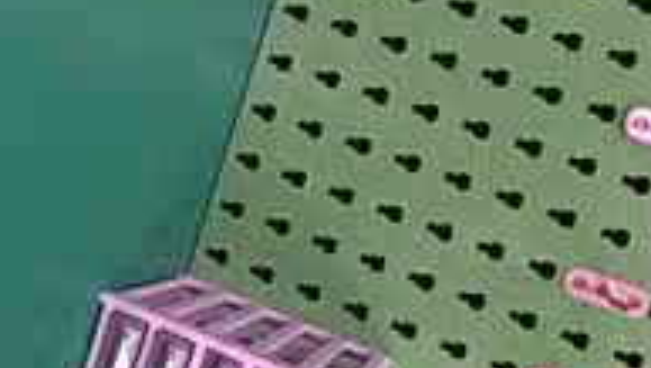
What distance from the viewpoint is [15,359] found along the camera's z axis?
0.514 metres

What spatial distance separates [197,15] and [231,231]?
8.22 inches

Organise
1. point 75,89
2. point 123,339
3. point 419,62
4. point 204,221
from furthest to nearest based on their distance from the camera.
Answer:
point 204,221
point 419,62
point 123,339
point 75,89

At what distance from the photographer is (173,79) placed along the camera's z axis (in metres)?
0.568

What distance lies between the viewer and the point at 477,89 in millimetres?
623

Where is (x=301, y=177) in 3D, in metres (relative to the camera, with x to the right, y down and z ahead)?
(-0.021, -0.005, 0.691)

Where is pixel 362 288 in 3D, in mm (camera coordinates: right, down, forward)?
(34, 94, 649)

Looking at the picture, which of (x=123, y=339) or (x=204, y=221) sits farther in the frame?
(x=204, y=221)

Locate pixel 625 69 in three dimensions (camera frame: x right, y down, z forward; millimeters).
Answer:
(249, -94, 594)

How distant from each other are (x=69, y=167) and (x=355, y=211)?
25.5 centimetres

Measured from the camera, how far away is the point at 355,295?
2.134 feet

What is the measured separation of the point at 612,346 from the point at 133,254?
16.04 inches

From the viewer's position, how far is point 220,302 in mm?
655

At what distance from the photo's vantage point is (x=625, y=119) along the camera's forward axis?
0.593 m

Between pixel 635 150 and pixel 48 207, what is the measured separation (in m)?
0.451

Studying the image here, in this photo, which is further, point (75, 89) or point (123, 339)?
point (123, 339)

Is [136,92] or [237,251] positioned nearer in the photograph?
[136,92]

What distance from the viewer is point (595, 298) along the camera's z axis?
1.954 feet

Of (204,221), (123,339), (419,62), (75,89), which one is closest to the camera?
(75,89)

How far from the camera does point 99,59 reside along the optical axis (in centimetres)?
47.4

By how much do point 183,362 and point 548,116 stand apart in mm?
360

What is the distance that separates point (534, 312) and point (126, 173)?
351 mm

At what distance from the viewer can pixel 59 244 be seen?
51.2 centimetres
